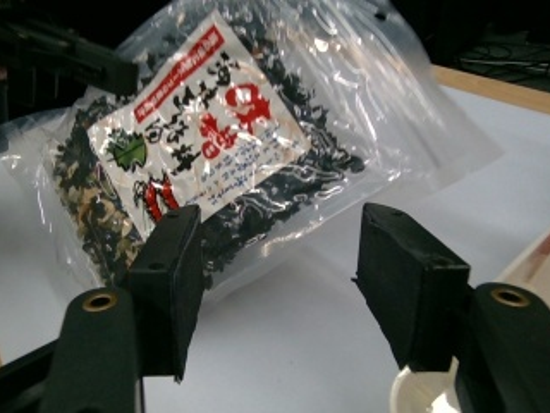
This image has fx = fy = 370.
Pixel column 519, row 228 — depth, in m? 0.291 meters from the camera.
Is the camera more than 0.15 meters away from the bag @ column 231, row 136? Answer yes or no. yes
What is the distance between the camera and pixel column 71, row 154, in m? Maybe 0.266 meters.
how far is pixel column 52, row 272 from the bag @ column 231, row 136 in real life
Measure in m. It's about 0.216 meters.
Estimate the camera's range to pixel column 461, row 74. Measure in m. 0.482 meters, roughly.
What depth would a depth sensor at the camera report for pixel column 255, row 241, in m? 0.223 meters or so.
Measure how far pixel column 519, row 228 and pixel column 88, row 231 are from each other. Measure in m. ~0.318 meters
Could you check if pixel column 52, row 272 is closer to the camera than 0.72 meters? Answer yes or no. yes
